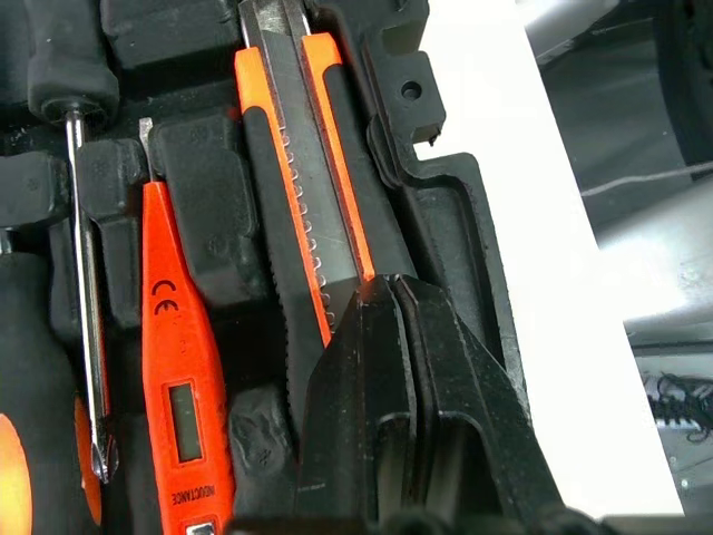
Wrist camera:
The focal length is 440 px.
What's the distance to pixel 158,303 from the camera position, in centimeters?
The camera is separated from pixel 158,303 by 10.0 cm.
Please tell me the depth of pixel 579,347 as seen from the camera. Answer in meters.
Looking through the camera, pixel 579,347 is about 0.116 m away.
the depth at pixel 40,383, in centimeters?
Seen from the camera, pixel 40,383 lies at a depth of 9.8 cm.
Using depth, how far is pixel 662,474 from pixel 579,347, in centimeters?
Pixel 662,474 and pixel 579,347 sit about 3.8 cm from each other.
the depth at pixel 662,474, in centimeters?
Looking through the camera, pixel 662,474 is about 11.2 cm away.
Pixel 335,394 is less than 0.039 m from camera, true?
Nope
